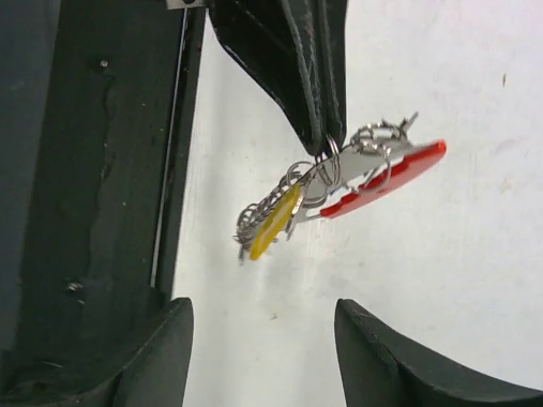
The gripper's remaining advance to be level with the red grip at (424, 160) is 2.8 inches.
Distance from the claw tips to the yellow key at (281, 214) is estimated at 2.2 inches.
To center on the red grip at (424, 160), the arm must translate right.
